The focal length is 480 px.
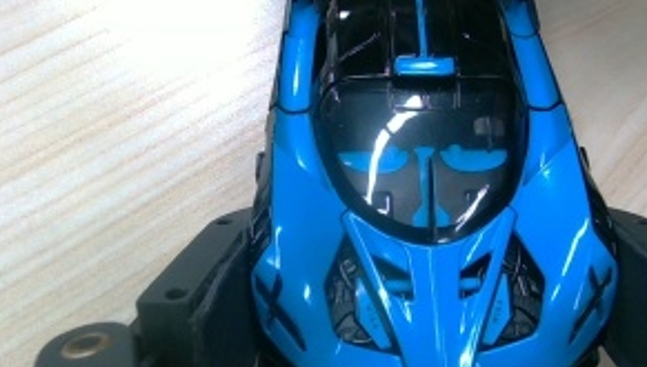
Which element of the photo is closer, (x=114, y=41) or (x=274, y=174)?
(x=274, y=174)

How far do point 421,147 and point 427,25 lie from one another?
25 mm

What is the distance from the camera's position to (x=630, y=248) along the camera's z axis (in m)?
0.070

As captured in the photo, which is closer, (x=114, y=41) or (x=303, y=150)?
(x=303, y=150)

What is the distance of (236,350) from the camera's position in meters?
0.074

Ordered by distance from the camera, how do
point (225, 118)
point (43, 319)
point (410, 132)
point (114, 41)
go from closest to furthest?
point (410, 132), point (43, 319), point (225, 118), point (114, 41)

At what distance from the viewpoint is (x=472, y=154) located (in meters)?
0.081

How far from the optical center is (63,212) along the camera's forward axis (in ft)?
0.408

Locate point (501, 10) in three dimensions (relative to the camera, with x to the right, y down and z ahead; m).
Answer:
(0.036, -0.035, 0.094)

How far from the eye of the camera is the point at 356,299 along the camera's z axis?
0.073 metres

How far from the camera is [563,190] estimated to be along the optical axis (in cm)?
7.7

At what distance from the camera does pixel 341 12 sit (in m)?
0.095

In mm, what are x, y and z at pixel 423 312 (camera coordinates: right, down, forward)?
(15, 20, 71)

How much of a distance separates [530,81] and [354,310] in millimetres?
55

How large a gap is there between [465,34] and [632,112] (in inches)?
2.71

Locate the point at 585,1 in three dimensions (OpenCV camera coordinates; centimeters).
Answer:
(8.6, -6.0, 15.1)

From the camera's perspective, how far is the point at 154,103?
0.465ft

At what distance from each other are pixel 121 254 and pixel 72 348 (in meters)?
0.058

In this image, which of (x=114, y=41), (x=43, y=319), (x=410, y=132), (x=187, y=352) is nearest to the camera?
(x=187, y=352)

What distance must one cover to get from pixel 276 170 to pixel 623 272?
0.060 metres

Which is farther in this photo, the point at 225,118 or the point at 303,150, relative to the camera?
the point at 225,118

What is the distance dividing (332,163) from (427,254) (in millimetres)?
23

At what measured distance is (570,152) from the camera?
81 mm
